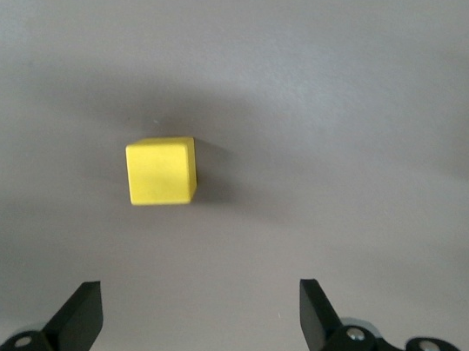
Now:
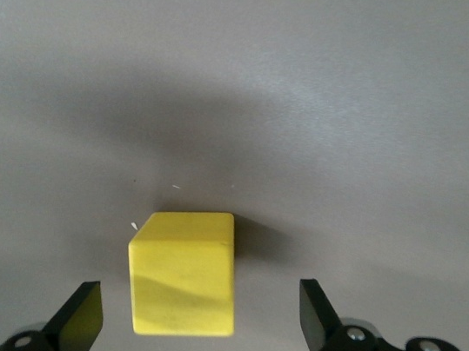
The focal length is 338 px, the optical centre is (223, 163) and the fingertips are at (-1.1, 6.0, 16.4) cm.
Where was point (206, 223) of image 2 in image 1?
[175, 139]
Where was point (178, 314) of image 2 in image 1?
[157, 190]
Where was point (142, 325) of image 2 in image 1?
[135, 198]
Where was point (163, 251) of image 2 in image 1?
[148, 151]
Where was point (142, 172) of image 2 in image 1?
[133, 113]
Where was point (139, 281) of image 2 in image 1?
[133, 171]
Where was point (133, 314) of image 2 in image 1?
[130, 191]
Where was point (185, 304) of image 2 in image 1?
[161, 184]
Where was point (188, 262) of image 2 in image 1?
[164, 157]
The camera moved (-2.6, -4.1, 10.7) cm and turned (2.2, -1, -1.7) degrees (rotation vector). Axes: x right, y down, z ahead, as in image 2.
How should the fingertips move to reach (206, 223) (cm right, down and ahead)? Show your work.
Same point in image 1: (175, 139)
Lens distortion: small
With the camera's turn undone = (175, 139) rotated by (-2.2, 1, 1.7) degrees = (182, 151)
Disparity in y = 151 - 223 = -72 px
Pixels from centre = 151 - 163 = -12 px
Depth = (focal length × move down - pixels from centre × move ahead) / disparity = (338 × (-4.1) - (-12) × 10.7) / (-72) = (-1385.8 - (-128.4)) / (-72) = -1257.4 / (-72) = 17.5 cm
Right of the camera = (x - centre x) × depth / focal length = (206 - 223) × 17.5 / 338 = -0.9 cm
Down from the camera = (y - centre y) × depth / focal length = (223 - 163) × 17.5 / 338 = 3.1 cm
Offset = (right, down, depth) - fingertips = (-0.9, 3.1, 17.5) - (-1.1, 6.0, 16.4) = (0.2, -2.9, 1.1) cm
Between the fingers? no
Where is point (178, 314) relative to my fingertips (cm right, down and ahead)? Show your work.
Same point in image 1: (157, 190)
Lens distortion: small
With the camera's turn undone = (157, 190) rotated by (-2.2, 1, 1.7) degrees = (162, 201)
Disparity in y = 201 - 314 = -113 px
Pixels from centre = 201 - 163 = 38 px
Depth = (focal length × move down - pixels from centre × move ahead) / disparity = (338 × (-4.1) - 38 × 10.7) / (-113) = (-1385.8 - 406.6) / (-113) = -1792.4 / (-113) = 15.9 cm
Right of the camera = (x - centre x) × depth / focal length = (178 - 223) × 15.9 / 338 = -2.1 cm
Down from the camera = (y - centre y) × depth / focal length = (314 - 163) × 15.9 / 338 = 7.1 cm
Offset = (right, down, depth) - fingertips = (-2.1, 7.1, 15.9) - (-1.1, 6.0, 16.4) = (-1.0, 1.1, -0.5) cm
Between the fingers? maybe
